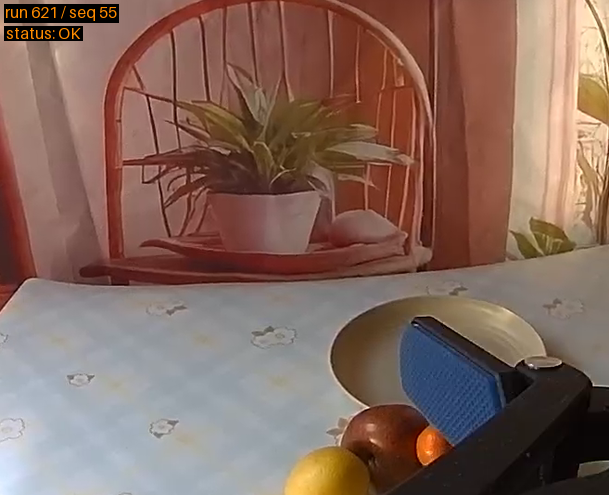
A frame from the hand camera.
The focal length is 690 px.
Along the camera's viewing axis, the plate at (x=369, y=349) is 24.0 inches out.
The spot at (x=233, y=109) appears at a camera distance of 29.8 inches.
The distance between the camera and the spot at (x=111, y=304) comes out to 27.9 inches.
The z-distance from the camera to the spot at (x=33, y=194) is 31.1 inches.
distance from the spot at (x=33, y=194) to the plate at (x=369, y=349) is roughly 17.6 inches
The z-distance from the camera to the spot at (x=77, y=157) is 30.4 inches.
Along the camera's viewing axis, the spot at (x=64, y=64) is 28.3 inches out.
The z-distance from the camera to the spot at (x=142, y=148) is 30.4 inches.
